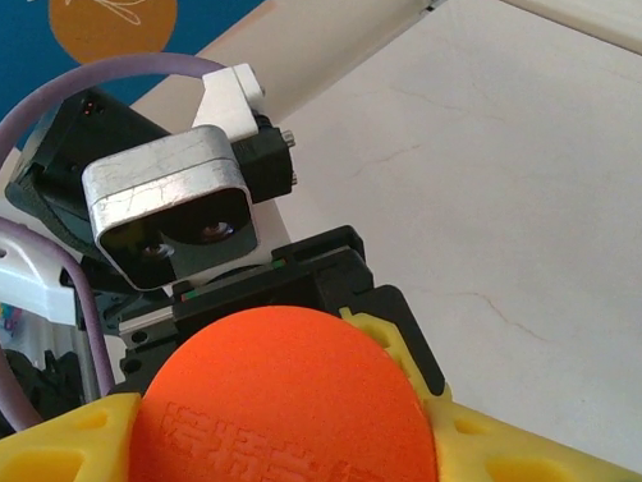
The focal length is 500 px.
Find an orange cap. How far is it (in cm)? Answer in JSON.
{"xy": [284, 439], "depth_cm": 7.5}
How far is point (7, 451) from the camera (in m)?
0.070
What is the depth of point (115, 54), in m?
0.664
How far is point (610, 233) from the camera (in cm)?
43.4
